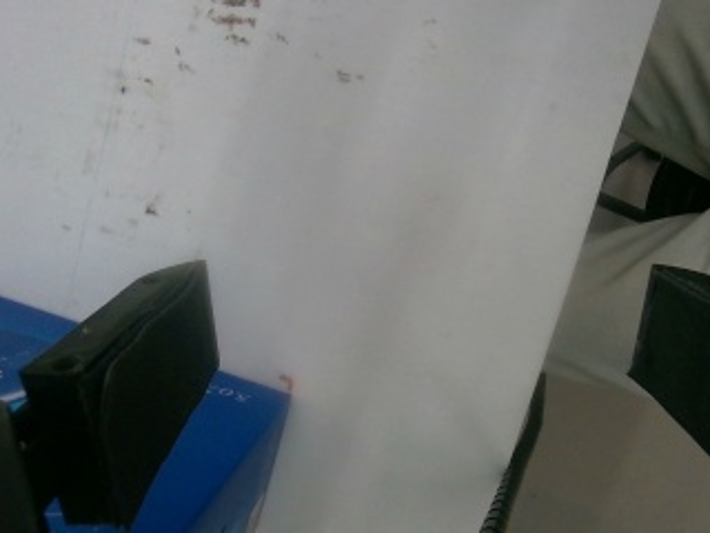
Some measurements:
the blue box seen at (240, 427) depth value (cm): 25
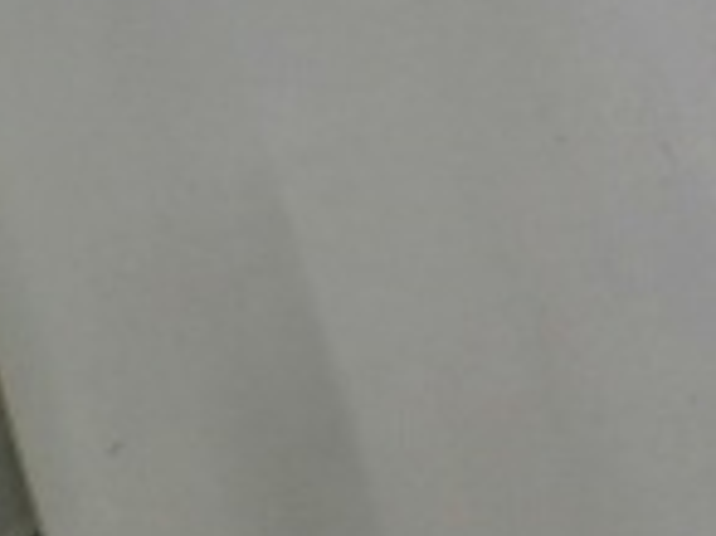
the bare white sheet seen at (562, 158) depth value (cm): 26
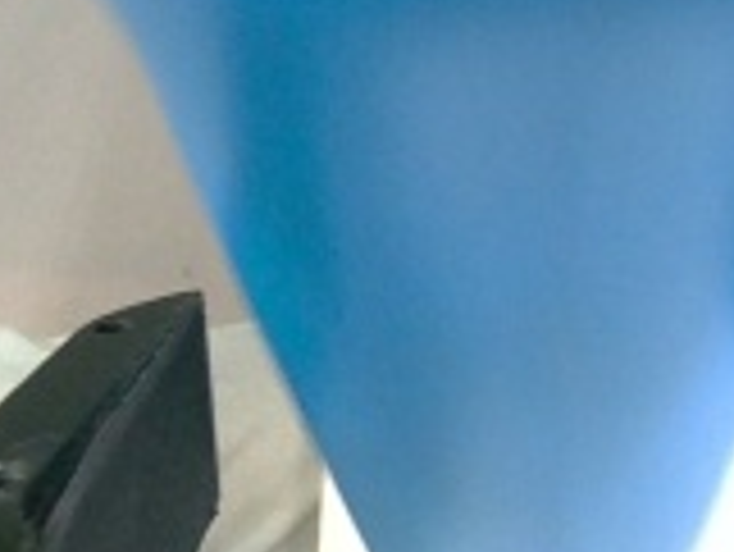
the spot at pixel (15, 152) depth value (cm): 129
